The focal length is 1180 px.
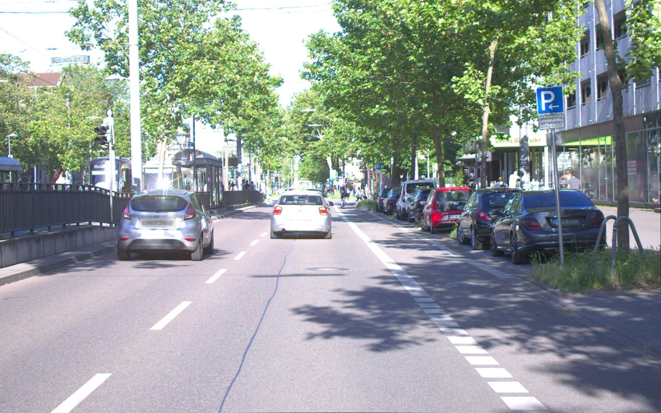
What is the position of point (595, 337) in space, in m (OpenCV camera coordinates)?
(2.72, 1.37, 12.01)

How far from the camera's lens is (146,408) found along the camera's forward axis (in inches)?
308

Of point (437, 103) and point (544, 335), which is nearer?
point (544, 335)

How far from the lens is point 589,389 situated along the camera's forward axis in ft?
29.2

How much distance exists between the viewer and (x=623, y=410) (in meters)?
7.96

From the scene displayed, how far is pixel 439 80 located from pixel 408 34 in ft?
6.21

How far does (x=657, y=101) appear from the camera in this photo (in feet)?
183

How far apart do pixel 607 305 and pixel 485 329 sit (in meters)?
3.07

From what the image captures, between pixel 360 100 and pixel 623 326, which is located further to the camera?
pixel 360 100

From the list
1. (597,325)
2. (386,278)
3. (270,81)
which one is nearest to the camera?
(597,325)

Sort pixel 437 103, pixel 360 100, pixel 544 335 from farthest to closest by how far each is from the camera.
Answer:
pixel 360 100 → pixel 437 103 → pixel 544 335

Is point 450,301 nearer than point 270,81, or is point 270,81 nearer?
point 450,301

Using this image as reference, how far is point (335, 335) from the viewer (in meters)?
12.0

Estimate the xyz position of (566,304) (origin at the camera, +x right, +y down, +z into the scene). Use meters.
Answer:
(3.12, 1.33, 15.48)

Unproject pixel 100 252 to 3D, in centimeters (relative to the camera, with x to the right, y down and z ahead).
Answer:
(-471, 104, 2443)

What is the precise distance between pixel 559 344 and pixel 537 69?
3023 centimetres

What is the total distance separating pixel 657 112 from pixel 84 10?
2731 centimetres

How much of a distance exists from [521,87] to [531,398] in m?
31.0

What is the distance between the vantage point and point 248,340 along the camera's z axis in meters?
11.4

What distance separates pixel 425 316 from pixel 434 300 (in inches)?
72.5

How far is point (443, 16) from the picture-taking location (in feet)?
103

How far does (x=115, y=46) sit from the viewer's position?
45449 mm

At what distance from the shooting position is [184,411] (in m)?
7.77
